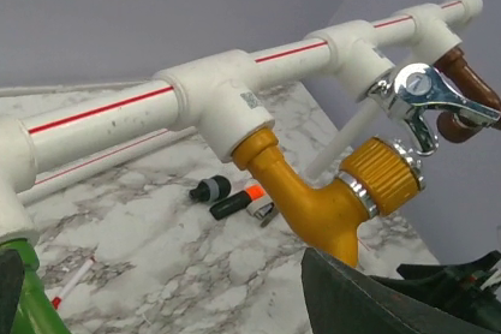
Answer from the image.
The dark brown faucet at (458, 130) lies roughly 0.427 m from the fingertips.
